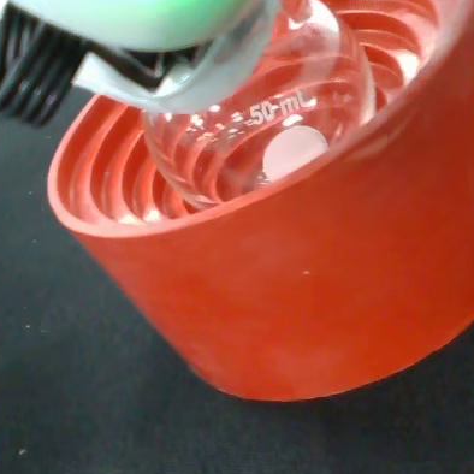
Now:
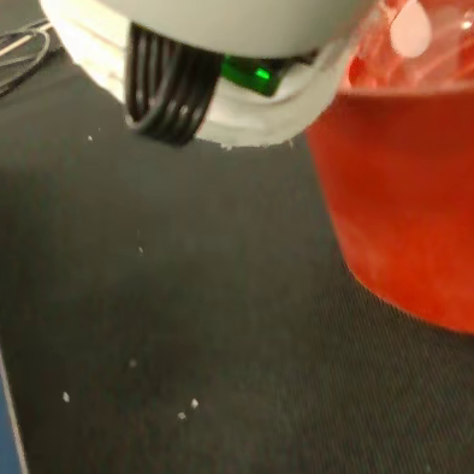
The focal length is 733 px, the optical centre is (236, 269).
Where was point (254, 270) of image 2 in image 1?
[128, 335]
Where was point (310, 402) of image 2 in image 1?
[178, 469]
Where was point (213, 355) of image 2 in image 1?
[94, 432]
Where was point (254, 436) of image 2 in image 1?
out of view
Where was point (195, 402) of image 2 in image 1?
out of view
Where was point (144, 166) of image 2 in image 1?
[29, 233]
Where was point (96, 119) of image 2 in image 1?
out of view
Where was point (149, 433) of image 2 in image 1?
out of view
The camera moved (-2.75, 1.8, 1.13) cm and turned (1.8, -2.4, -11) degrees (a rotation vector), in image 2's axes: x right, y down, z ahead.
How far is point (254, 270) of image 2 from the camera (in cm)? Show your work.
In image 1: (128, 335)
Lens distortion: small
Without the rotation = (128, 335) rotated by (-1.8, 2.4, 11) degrees = (146, 339)
Shift in x = 146 − 254 = -108 px
Pixels from centre = 146 − 236 = -90 px
Depth = (focal length × move right − pixels from centre × move ahead) ÷ shift = (733 × (-2.75) − (-90) × 1.13) ÷ (-108) = (-2015.75 − (-101.7)) ÷ (-108) = -1914.05 ÷ (-108) = 17.7 cm
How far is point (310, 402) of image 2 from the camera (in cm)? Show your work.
In image 1: (178, 469)
Lens distortion: small
Without the rotation = (178, 469) rotated by (-1.8, 2.4, 11) degrees = (169, 481)
Shift in x = 169 − 310 = -141 px
Pixels from centre = 169 − 236 = -67 px
Depth = (focal length × move right − pixels from centre × move ahead) ÷ shift = (733 × (-2.75) − (-67) × 1.13) ÷ (-141) = (-2015.75 − (-75.71)) ÷ (-141) = -1940.04 ÷ (-141) = 13.8 cm
